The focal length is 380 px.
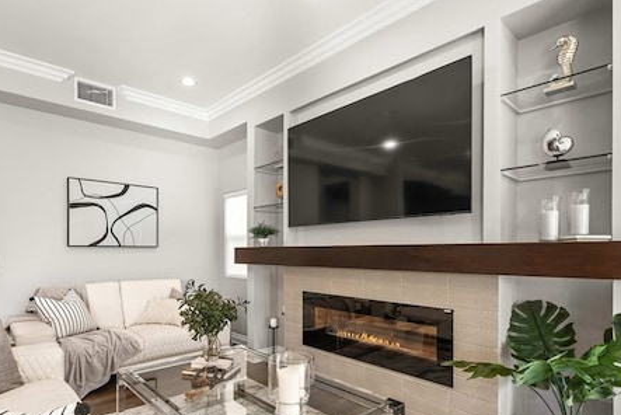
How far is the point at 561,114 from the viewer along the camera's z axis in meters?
2.29

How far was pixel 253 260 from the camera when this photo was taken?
138 inches

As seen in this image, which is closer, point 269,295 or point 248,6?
point 248,6

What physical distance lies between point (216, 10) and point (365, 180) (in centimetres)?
156

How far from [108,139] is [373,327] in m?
3.32

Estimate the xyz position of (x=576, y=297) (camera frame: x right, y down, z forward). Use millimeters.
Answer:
(1407, 494, 2125)

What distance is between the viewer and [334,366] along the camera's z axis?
2.85m

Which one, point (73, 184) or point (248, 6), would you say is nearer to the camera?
point (248, 6)

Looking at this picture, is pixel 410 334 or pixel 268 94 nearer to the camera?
pixel 410 334

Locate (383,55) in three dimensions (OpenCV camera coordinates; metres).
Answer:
(0.49, -1.05, 2.82)

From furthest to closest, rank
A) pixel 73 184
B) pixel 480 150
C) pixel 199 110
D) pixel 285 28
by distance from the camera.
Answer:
pixel 199 110 → pixel 73 184 → pixel 285 28 → pixel 480 150

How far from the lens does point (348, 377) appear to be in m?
2.74

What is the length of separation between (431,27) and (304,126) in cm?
121

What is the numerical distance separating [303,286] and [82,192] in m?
2.48

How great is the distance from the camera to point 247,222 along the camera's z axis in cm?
406

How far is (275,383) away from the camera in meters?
1.94

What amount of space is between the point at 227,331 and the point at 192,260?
139cm

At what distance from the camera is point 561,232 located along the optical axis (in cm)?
218

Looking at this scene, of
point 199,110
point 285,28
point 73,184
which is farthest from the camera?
point 199,110

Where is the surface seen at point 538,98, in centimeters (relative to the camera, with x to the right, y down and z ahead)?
(128, -60, 235)

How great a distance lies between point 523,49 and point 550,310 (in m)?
1.52

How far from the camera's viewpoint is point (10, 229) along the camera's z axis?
3.25 meters

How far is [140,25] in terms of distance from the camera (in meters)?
2.78
